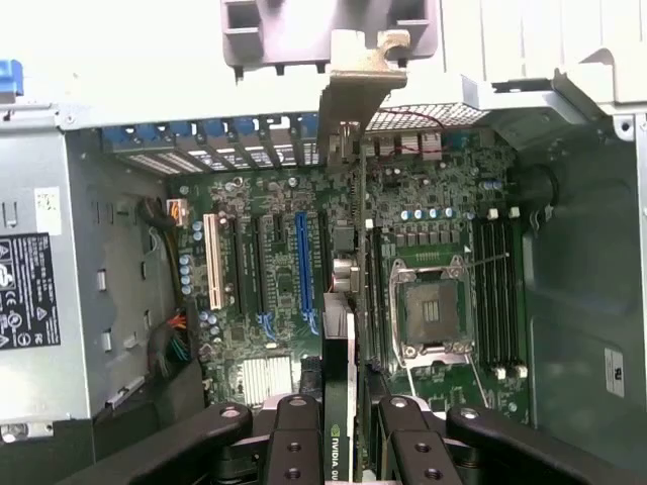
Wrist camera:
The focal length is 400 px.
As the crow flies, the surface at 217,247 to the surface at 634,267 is 30.8 cm.
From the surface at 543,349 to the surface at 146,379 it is 33.4 cm.
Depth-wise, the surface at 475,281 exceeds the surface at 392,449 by 29.2 cm.
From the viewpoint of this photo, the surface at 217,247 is 36.1 cm away.
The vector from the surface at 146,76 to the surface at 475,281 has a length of 37.1 cm.
